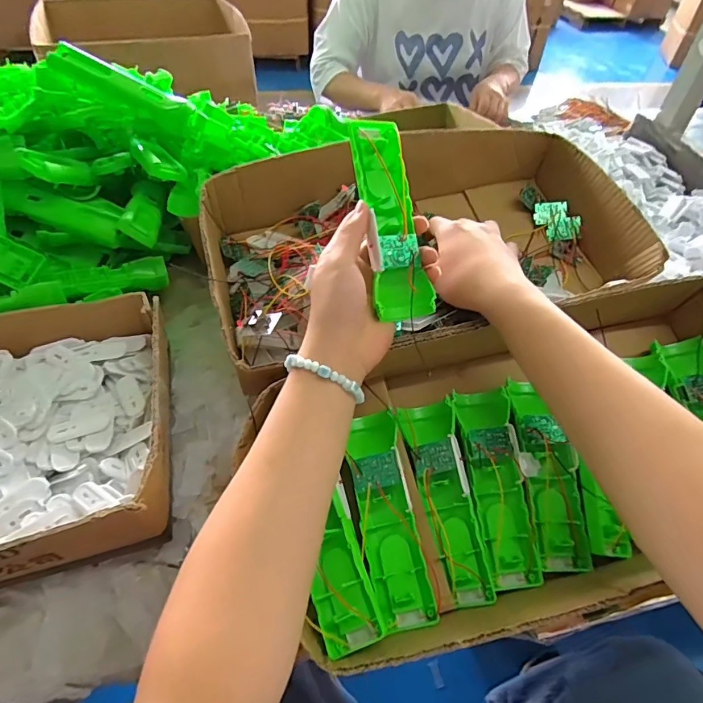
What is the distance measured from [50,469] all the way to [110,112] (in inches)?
17.29

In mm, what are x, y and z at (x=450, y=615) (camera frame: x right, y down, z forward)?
(72, 192, 326)

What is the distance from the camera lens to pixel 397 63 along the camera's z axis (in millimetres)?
1059

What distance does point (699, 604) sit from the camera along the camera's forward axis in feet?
0.79

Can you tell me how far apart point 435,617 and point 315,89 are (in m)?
1.15

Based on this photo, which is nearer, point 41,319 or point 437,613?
point 437,613

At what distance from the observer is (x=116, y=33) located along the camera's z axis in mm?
1539

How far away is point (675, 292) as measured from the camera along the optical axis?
0.41 metres

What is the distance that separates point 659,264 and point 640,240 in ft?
0.13

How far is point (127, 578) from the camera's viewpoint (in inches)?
13.79

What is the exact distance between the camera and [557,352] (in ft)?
1.02

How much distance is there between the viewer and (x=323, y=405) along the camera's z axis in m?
0.31

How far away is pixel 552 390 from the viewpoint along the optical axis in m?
0.32

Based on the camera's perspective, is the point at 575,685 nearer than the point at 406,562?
No

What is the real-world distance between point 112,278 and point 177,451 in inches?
8.35

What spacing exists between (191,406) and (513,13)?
1145mm

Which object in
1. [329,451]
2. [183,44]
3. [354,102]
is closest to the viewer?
[329,451]

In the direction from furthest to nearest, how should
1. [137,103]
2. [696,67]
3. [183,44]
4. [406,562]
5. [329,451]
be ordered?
[183,44], [696,67], [137,103], [406,562], [329,451]

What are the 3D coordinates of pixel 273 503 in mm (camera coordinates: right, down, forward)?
(-49, 95, 281)

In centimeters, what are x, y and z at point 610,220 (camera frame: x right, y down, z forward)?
(28.0, -14.1, 48.4)

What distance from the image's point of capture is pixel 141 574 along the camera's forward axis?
0.35 m

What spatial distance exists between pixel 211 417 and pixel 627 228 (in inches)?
18.12

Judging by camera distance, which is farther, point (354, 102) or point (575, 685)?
point (354, 102)
